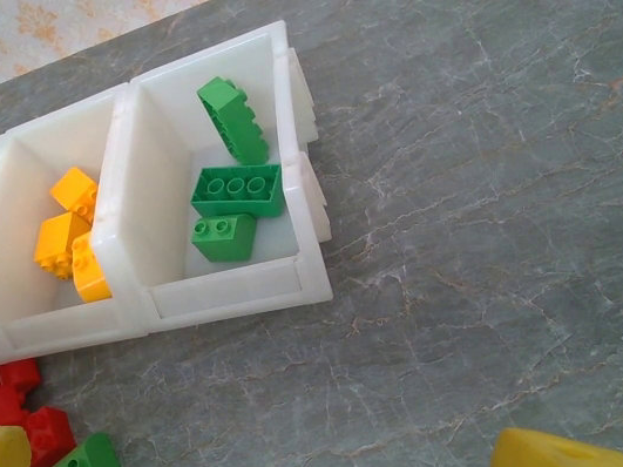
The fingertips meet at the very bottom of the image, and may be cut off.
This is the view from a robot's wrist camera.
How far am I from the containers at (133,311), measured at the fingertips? About 20.7 cm from the containers at (133,311).
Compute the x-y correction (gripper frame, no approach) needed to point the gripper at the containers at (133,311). Move 7.9 cm left and 7.0 cm down.
